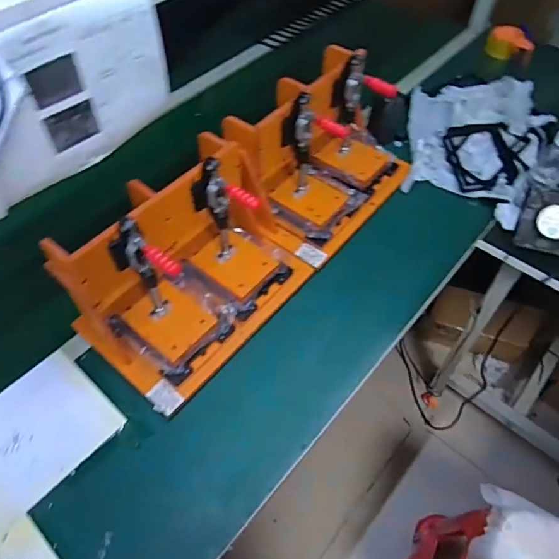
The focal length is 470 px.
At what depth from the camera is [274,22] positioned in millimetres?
1729

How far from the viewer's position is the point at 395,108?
1.089 metres

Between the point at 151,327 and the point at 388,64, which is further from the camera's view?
the point at 388,64

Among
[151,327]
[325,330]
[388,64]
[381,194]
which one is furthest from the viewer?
[388,64]

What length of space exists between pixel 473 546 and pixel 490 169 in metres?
0.782

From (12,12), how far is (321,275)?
2.058 ft

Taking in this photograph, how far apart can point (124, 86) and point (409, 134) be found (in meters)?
0.769

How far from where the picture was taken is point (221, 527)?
676 mm

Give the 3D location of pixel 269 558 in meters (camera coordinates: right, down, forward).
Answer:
(-0.029, 0.769, 1.308)

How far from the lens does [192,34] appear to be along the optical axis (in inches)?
65.20

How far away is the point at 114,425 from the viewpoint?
752 mm

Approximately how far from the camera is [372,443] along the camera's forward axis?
145.5 cm

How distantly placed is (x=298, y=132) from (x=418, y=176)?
1.192 ft

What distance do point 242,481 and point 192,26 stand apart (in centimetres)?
153.1

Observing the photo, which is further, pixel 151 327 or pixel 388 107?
pixel 388 107

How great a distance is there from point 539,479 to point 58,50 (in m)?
1.609

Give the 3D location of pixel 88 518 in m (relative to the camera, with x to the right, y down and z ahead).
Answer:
(-0.275, 0.344, 0.675)

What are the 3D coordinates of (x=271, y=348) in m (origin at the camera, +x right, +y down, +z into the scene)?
(-0.015, 0.125, 0.852)

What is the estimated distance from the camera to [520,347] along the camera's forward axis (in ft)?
5.058

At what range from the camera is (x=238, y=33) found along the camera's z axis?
1.733 metres

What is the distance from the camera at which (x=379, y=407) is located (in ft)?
4.887

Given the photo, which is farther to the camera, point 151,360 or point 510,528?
point 510,528

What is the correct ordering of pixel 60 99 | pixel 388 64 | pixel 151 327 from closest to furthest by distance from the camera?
1. pixel 60 99
2. pixel 151 327
3. pixel 388 64
